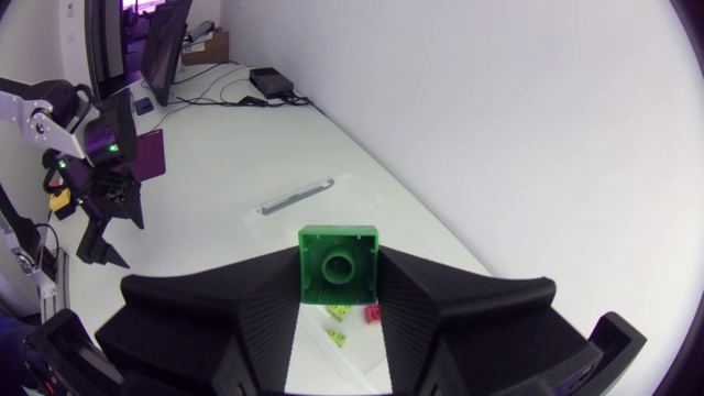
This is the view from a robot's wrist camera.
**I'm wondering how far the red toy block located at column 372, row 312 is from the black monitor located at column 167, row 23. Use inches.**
43.1

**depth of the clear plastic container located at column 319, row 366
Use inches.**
12.2

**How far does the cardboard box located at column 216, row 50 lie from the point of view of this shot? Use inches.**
67.1

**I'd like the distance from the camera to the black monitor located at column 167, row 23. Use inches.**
24.0

